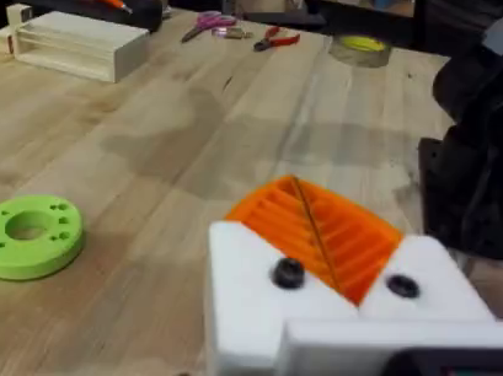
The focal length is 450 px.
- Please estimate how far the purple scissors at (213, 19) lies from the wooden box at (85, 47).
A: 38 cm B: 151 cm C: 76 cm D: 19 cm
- A
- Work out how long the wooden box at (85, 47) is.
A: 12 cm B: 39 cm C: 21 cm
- C
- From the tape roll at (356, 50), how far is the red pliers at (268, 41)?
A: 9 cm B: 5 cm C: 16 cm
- C
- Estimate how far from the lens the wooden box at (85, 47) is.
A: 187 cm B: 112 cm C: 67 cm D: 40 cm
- C
